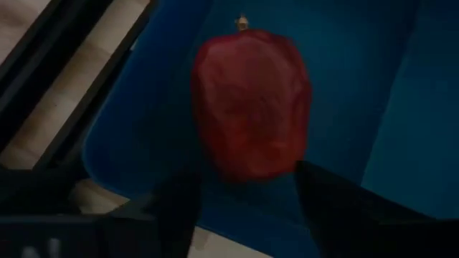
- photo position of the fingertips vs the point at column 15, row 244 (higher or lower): higher
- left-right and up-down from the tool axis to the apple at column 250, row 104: left: 0.001 meters and up: 0.031 meters
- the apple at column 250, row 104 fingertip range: 0.031 meters
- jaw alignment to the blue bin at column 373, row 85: right: 0.106 meters and up: 0.026 meters
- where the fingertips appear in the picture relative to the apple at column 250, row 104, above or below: below
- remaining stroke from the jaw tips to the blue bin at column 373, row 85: 0.094 meters
